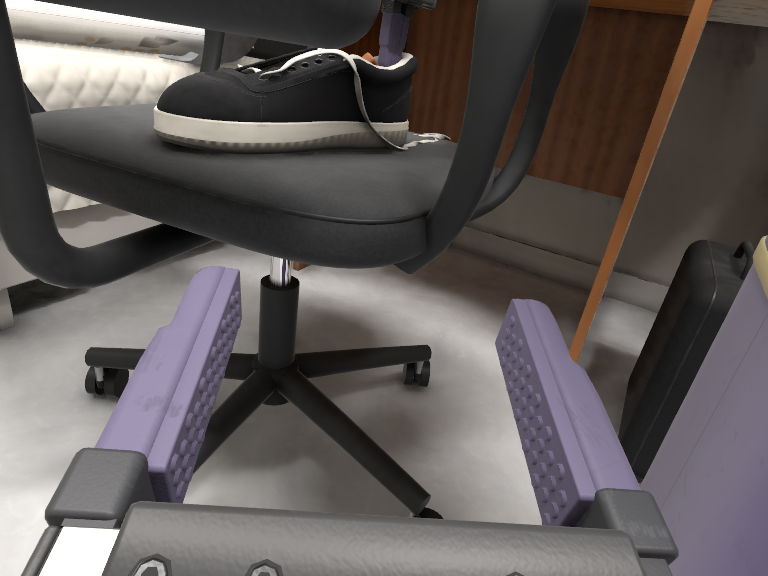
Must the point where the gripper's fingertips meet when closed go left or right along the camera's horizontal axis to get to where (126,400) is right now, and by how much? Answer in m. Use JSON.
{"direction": "left", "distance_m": 0.043}

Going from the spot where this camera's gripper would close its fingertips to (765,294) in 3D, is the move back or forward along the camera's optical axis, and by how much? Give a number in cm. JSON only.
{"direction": "forward", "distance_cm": 13.2}

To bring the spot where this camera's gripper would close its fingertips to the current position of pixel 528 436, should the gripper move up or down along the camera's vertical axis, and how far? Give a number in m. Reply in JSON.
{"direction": "down", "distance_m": 0.027}

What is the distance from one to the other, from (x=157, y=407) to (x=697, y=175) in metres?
1.46

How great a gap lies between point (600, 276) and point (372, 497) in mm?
503

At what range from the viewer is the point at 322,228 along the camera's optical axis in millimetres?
361

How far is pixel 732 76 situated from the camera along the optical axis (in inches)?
45.34

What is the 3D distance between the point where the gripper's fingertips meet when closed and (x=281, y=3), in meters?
0.18

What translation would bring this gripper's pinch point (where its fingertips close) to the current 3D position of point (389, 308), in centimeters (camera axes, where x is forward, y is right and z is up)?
(106.3, 1.6, -4.4)

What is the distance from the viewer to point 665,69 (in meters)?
1.13

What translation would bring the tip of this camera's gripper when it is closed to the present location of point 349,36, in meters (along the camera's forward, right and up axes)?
(0.113, -0.015, 0.129)

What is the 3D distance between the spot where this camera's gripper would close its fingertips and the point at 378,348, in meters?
0.70

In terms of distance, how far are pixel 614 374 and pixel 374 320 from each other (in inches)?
21.10

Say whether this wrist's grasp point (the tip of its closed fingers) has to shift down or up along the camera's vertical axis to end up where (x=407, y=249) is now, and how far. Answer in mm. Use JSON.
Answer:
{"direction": "up", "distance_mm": 36}

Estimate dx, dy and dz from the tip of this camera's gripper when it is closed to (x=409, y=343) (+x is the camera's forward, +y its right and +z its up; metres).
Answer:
(0.934, 0.057, -0.114)

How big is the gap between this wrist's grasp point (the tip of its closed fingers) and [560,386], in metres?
0.05

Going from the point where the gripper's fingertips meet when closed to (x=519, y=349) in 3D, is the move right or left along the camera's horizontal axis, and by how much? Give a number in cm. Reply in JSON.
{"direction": "right", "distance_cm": 3.5}

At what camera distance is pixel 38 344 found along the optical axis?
34.94 inches

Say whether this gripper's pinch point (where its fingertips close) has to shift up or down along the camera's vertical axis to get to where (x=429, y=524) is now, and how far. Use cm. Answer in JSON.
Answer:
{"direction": "down", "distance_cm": 2.7}

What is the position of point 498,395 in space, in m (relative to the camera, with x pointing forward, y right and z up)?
(0.943, 0.219, -0.205)
